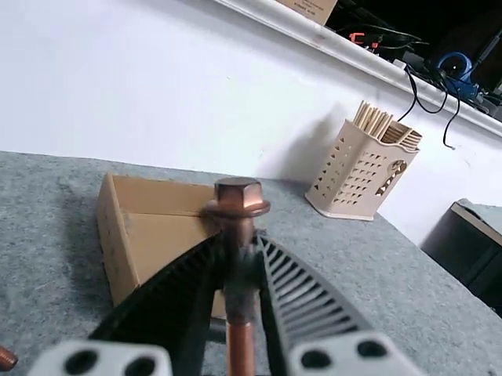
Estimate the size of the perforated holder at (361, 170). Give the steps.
Real size ~ 15.2 cm
Opposite edges: (337, 217), (379, 141)
Apparent size = sqrt((379 - 337)**2 + (217 - 141)**2) = 87 px
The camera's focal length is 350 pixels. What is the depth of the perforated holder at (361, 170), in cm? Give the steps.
Distance from the camera = focal length * real size / apparent size = 350 * 15.2 / 87 = 61.1 cm
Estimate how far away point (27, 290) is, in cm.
27.6
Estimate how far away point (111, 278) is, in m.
0.305
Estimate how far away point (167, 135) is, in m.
0.508
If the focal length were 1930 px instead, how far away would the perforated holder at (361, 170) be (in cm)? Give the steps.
Distance from the camera = focal length * real size / apparent size = 1930 * 15.2 / 87 = 337.2 cm
